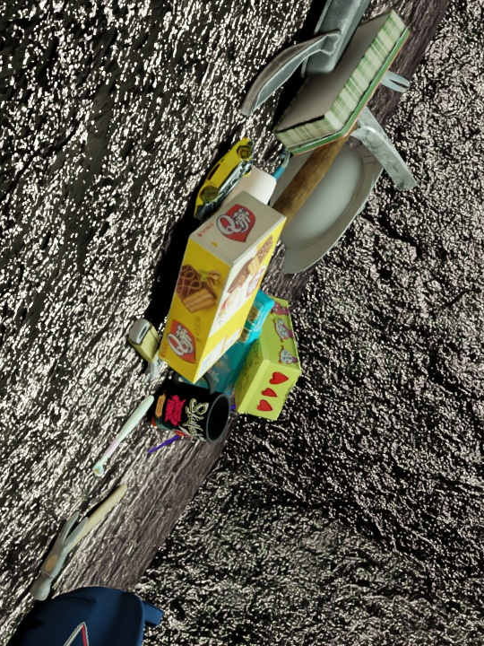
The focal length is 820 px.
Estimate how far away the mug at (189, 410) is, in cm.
132.2
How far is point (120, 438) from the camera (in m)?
1.177
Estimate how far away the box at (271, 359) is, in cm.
143.5
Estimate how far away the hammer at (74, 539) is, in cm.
129.9
